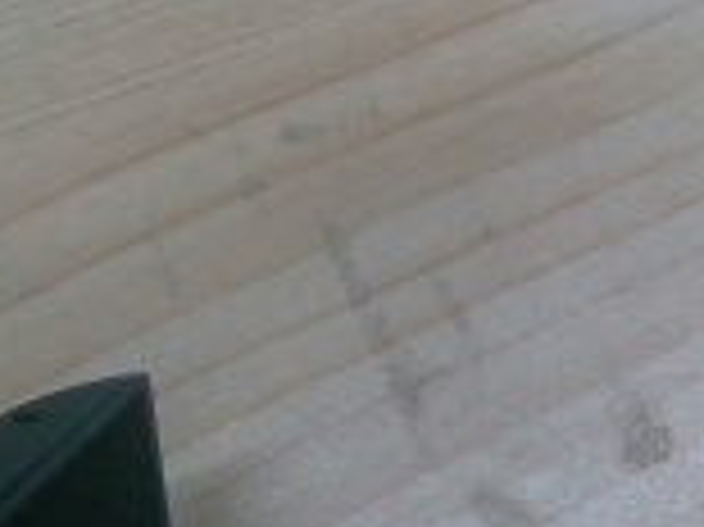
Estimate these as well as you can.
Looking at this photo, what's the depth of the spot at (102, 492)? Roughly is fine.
80 millimetres
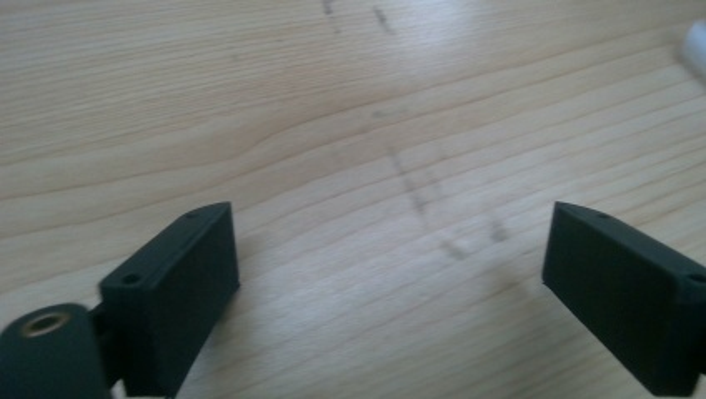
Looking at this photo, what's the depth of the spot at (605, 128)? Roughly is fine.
141 millimetres
